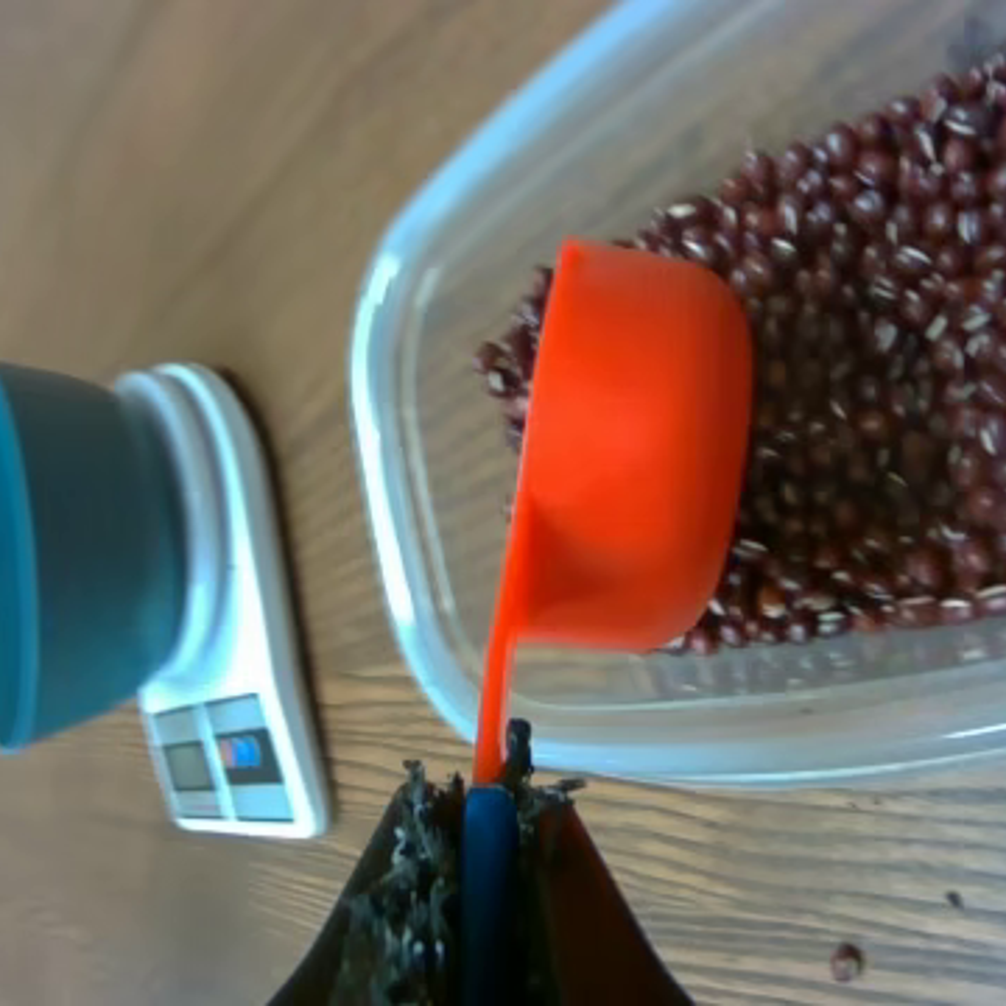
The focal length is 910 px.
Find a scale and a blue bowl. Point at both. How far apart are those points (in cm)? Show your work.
Scale: pixel (222, 702), depth ≈ 40.0 cm
Blue bowl: pixel (60, 479), depth ≈ 33.0 cm
Gap in the image plane ≈ 10.4 cm
Depth gap = 40.0 - 33.0 = 7.0 cm
Distance = sqrt(gap in the image plane^2 + depth gap^2) = sqrt(10.4^2 + 7.0^2) = 12.5 cm
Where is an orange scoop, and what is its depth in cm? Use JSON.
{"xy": [632, 470], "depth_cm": 12.8}
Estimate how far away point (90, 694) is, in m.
0.36
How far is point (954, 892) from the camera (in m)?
0.18
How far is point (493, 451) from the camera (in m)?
0.21
